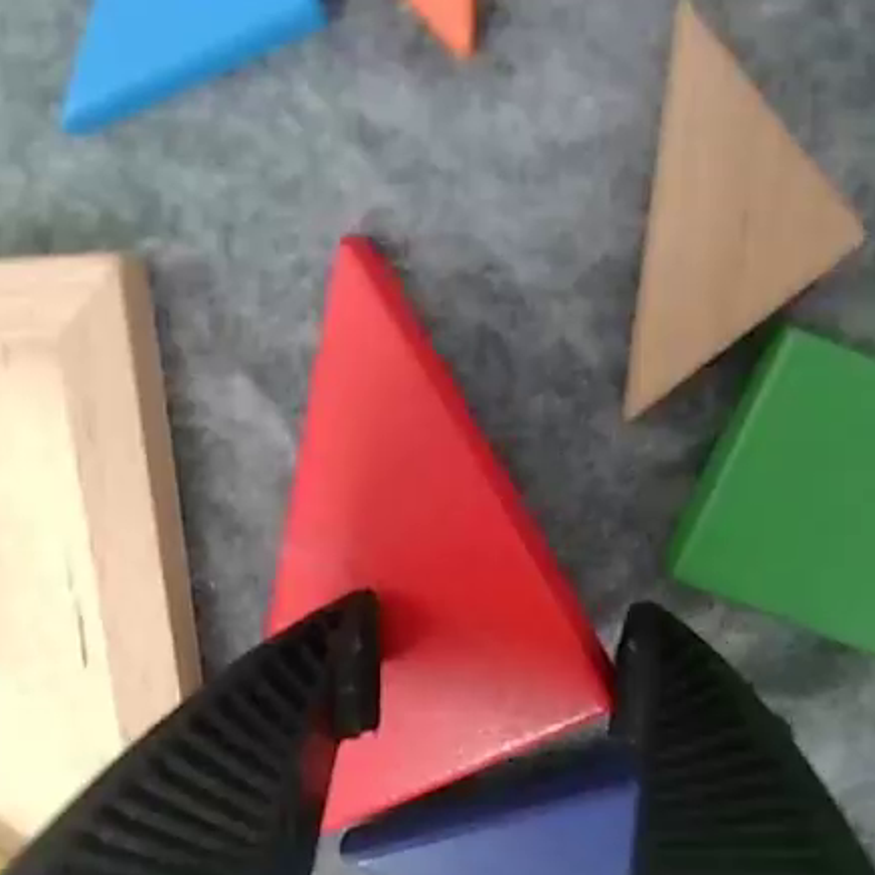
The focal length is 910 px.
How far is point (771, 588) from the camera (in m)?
0.12
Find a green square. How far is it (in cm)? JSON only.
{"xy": [849, 493], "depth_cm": 11.6}
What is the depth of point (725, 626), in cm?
13.3
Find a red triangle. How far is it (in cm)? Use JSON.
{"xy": [407, 544], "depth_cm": 12.8}
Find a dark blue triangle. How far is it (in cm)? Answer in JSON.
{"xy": [528, 865], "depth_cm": 13.5}
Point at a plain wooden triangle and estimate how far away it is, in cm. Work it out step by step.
Location: (729, 202)
Opposite edges: (648, 208), (861, 237)
Size in pixels = √((861 − 648)² + (237 − 208)²) = 215 px
True size ≈ 2.5 cm
Depth = focal length × true size ÷ size in pixels = 910 × 2.5 ÷ 215 = 10.6 cm
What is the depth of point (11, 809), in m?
0.15
